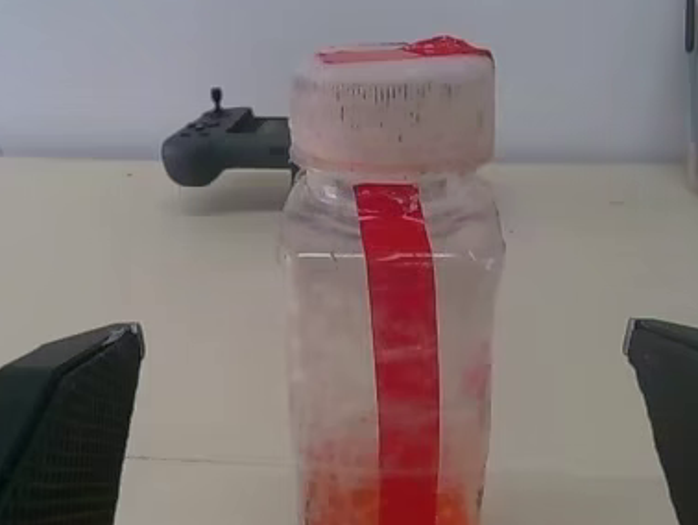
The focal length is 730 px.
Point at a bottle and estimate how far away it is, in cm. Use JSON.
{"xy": [392, 248], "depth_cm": 12.6}
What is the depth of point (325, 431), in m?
0.143
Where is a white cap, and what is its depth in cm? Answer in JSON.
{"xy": [392, 109], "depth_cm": 12.4}
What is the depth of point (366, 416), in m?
0.139
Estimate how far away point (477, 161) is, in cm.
13.3
